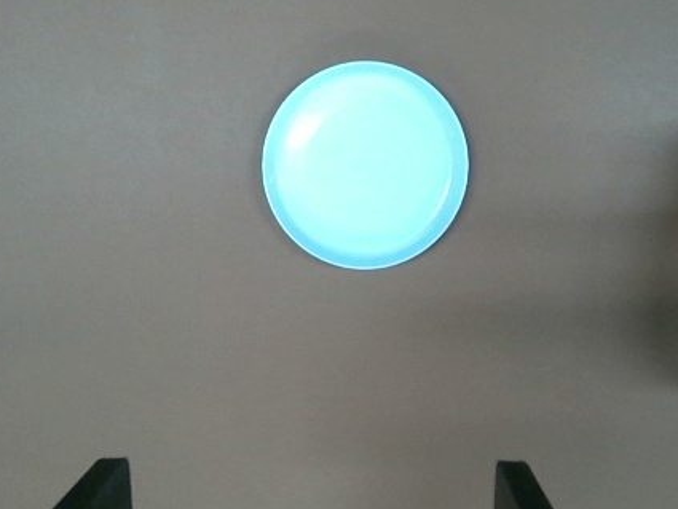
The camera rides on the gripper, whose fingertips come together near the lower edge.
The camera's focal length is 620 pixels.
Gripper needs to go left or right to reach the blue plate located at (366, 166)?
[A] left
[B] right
[B]
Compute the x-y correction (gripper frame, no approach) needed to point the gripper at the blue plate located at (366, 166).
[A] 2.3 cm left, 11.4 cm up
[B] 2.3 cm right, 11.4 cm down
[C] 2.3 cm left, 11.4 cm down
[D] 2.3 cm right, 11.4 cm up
[D]
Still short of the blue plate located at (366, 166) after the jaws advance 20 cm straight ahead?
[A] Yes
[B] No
[A]
